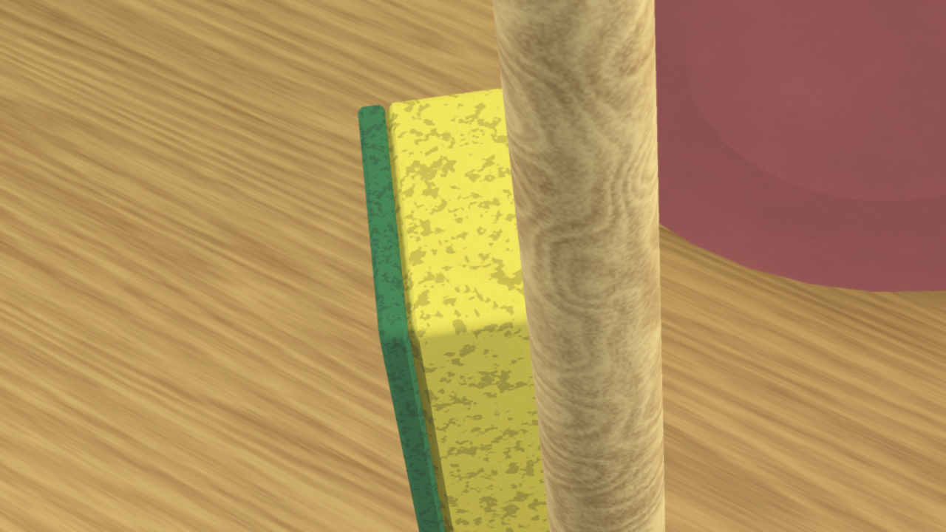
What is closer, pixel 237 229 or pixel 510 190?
pixel 510 190

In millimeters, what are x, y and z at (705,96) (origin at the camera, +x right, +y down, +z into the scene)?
(87, -64, 765)

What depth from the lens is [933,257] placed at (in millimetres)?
696

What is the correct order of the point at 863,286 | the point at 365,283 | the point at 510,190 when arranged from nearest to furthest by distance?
the point at 510,190
the point at 863,286
the point at 365,283

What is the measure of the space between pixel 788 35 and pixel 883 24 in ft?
0.120

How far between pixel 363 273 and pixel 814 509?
18.3 cm

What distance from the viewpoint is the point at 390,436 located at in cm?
68.8

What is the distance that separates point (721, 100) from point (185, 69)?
21.1cm

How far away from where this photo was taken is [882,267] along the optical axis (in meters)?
0.693

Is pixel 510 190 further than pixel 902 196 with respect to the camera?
No

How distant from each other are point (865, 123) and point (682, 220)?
0.089 metres

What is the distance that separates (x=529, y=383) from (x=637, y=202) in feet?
0.605

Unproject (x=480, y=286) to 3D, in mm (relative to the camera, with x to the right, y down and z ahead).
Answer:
(1, 4, 421)

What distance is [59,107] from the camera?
79.6 cm

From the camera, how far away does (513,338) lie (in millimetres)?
420

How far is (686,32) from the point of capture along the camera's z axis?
0.786m

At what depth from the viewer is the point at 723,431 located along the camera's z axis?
678mm

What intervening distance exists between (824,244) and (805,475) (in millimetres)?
87

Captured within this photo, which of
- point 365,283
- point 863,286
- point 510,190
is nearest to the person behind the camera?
point 510,190

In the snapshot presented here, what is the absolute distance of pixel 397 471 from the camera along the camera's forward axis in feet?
2.228

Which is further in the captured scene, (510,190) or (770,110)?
(770,110)

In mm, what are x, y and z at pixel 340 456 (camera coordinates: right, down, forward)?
(-45, 64, 685)

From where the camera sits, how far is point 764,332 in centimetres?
70.1
